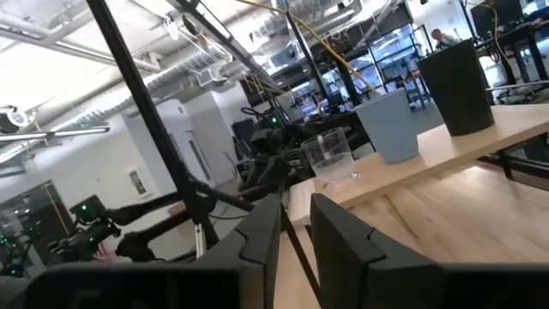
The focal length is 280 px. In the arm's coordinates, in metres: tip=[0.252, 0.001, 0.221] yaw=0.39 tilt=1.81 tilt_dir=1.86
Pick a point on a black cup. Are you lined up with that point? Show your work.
Black cup: pixel (454, 86)
Spot straight below the gripper: below the picture
Error right in the picture: about 0.271 m
Error up in the picture: about 0.308 m
Picture right, in the arm's axes = (cos(yaw), sin(yaw)) = (cos(0.39), sin(0.39)) = (0.925, 0.380)
Picture up, in the arm's axes = (-sin(yaw), cos(yaw)) = (-0.380, 0.925)
Move = error right * picture right + error up * picture up = 0.271 * (0.925, 0.380) + 0.308 * (-0.380, 0.925) = (0.134, 0.388) m
Goal = tip + move = (0.252, 0.001) + (0.134, 0.388) = (0.386, 0.389) m
Length of the move = sqrt(0.134^2 + 0.388^2) = 0.410 m
Lined up (within 0.02 m)? 0.410 >= 0.02, so no
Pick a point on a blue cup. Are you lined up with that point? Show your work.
Blue cup: pixel (390, 124)
Spot straight below the gripper: below the picture
Error right in the picture: about 0.166 m
Error up in the picture: about 0.311 m
Picture right, in the arm's axes = (cos(yaw), sin(yaw)) = (cos(0.39), sin(0.39)) = (0.925, 0.380)
Picture up, in the arm's axes = (-sin(yaw), cos(yaw)) = (-0.380, 0.925)
Move = error right * picture right + error up * picture up = 0.166 * (0.925, 0.380) + 0.311 * (-0.380, 0.925) = (0.035, 0.351) m
Goal = tip + move = (0.252, 0.001) + (0.035, 0.351) = (0.287, 0.352) m
Length of the move = sqrt(0.035^2 + 0.351^2) = 0.353 m
Lined up (within 0.02 m)? 0.353 >= 0.02, so no
